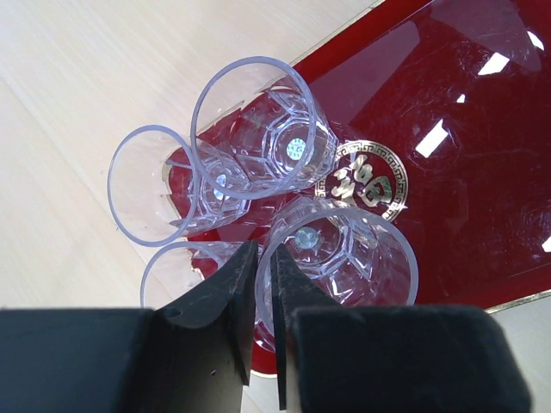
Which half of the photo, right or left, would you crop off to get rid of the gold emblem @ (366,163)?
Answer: right
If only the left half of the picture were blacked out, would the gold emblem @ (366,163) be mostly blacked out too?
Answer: no
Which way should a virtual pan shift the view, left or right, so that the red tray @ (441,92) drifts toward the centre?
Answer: right
